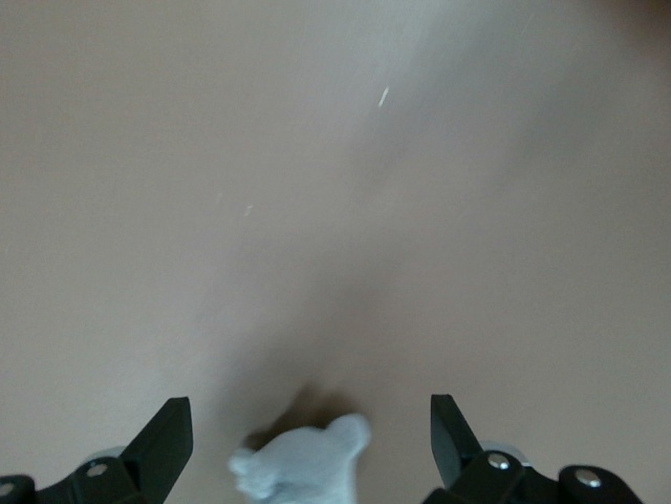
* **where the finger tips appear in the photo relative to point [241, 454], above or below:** above
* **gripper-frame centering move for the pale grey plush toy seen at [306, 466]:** 1.2 centimeters left, then 12.2 centimeters down
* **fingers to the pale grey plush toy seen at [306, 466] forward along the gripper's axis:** 13.7 centimeters
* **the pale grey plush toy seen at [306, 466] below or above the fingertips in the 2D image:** below
